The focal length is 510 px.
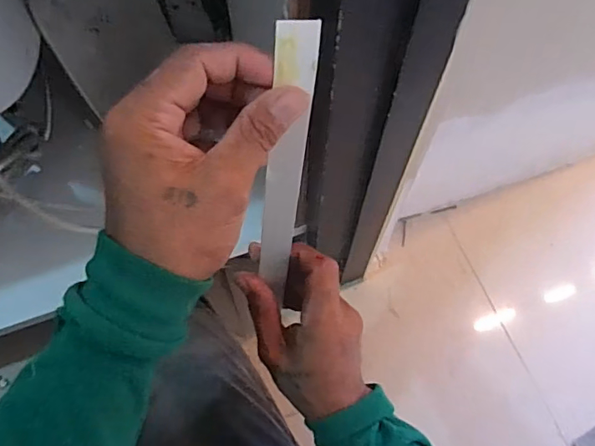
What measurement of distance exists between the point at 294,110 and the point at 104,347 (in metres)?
0.155

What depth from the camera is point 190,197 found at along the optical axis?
0.250 metres

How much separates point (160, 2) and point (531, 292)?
74.2cm

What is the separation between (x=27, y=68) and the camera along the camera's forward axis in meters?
0.581

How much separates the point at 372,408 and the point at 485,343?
49.2cm

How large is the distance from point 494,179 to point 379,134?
548 mm

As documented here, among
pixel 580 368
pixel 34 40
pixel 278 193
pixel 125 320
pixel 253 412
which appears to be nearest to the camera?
pixel 125 320

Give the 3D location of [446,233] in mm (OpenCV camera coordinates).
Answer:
(261, 18, 900)

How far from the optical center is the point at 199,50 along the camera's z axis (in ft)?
0.823

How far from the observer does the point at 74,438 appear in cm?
25.9

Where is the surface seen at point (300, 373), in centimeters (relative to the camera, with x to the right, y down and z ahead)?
(0.2, 11.4, 38.8)

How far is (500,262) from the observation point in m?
0.906

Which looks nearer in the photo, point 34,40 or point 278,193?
point 278,193

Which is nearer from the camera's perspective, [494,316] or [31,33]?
[31,33]

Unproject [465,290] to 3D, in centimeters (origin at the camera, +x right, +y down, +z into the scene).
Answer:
(28.2, 11.3, 86.1)

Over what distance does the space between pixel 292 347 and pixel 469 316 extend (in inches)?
21.27

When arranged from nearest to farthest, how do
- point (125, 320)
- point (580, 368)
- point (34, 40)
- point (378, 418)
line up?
point (125, 320), point (378, 418), point (34, 40), point (580, 368)

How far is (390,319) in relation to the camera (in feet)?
2.776

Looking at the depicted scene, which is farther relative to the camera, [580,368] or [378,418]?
[580,368]

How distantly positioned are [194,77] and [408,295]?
2.237 feet

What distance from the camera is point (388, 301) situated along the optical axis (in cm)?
85.3

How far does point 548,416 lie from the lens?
78.3 centimetres

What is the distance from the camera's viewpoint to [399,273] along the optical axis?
2.876ft
